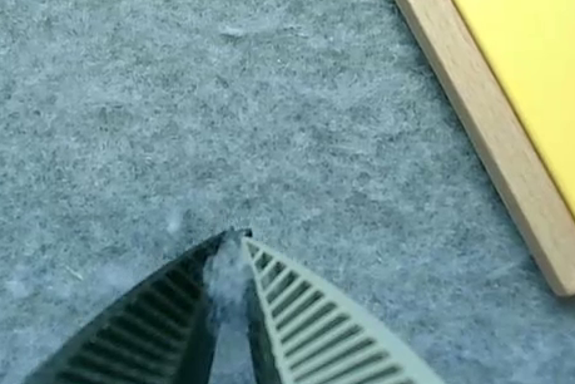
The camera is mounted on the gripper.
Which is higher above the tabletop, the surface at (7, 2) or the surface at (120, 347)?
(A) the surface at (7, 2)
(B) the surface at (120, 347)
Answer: B
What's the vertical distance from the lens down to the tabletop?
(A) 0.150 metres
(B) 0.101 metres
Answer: A
